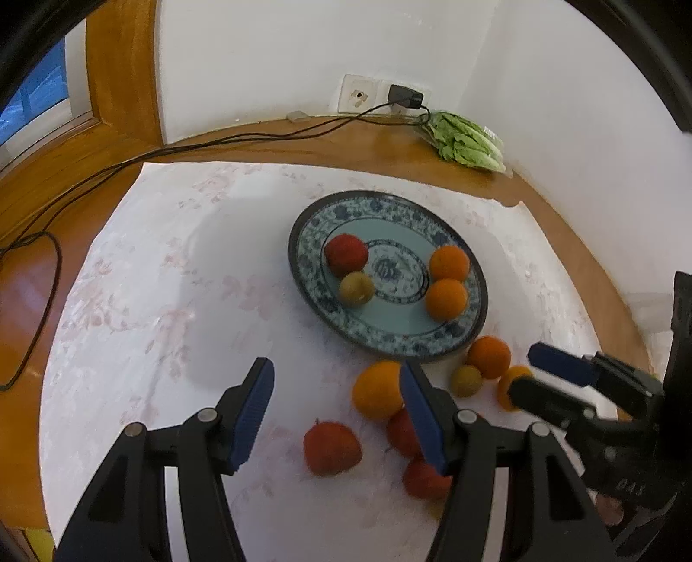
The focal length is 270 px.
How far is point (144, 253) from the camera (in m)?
0.184
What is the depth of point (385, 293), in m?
0.203
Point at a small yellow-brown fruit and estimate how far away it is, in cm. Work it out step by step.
Location: (357, 289)
Opposite edges: (339, 289), (374, 289)
Size in the image = 374 − 339 = 35 px
True size ≈ 2.4 cm
Depth = focal length × true size / size in the image = 270 × 2.4 / 35 = 18.5 cm
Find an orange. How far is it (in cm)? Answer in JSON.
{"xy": [445, 297], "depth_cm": 18.2}
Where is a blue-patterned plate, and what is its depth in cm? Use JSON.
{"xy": [402, 233], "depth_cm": 24.8}
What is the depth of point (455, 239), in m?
0.244
